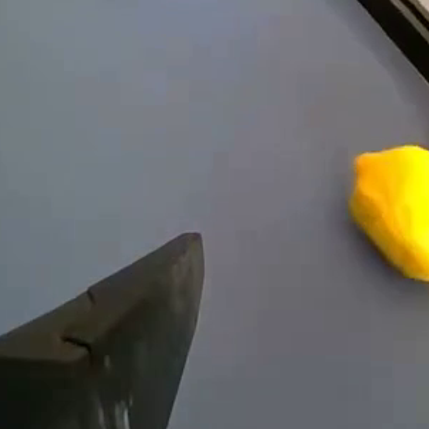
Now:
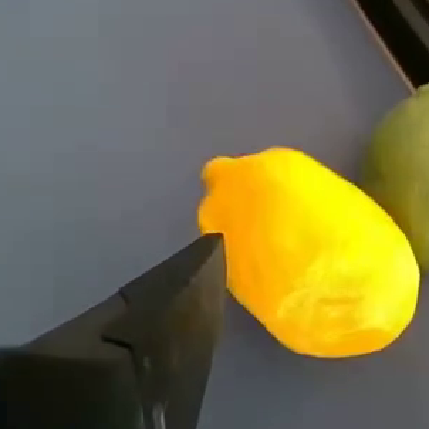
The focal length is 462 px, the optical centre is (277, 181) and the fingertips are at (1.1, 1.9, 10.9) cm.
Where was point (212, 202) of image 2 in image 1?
[366, 178]
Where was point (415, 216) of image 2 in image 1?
out of view
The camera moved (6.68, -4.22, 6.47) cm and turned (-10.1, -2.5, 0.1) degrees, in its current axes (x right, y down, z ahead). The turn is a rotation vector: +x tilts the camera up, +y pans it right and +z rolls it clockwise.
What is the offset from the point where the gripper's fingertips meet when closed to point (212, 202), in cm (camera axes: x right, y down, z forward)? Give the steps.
Match in image 1: (366, 178)
Lens distortion: small
Corrected for the turn = (366, 178) rotated by (10.1, 2.5, -0.1) degrees = (389, 95)
Shift in x = 389 - 212 = 177 px
Pixels from centre = 389 - 277 = 112 px
Depth = (focal length · move right - pixels from centre · move ahead) / shift = (462 · 6.68 - 112 · 6.47) / 177 = (3086.16 - 724.64) / 177 = 2361.52 / 177 = 13.3 cm
Right of the camera = (x - centre x) · depth / focal length = (212 - 277) · 13.3 / 462 = -1.9 cm
Down from the camera = (y - centre y) · depth / focal length = (202 - 181) · 13.3 / 462 = 0.6 cm
From the fingertips = (right, down, depth) - fingertips = (-1.9, 0.6, 13.3) - (1.1, 1.9, 10.9) = (-3.0, -1.3, 2.4) cm
Would closing now pinch that exact spot? no
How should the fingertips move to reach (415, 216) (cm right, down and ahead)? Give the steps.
Match in image 1: out of view, so can't triangulate
Depth by eye ≈ 13.9 cm
Right of the camera = (x - centre x) · depth / focal length = (415 - 277) · 13.9 / 462 = 4.2 cm
Down from the camera = (y - centre y) · depth / focal length = (216 - 181) · 13.9 / 462 = 1.1 cm
From the fingertips = (right, down, depth) - fingertips = (4.2, 1.1, 13.9) - (1.1, 1.9, 10.9) = (3.1, -0.8, 3.0) cm
Would closing now pinch that exact spot? no
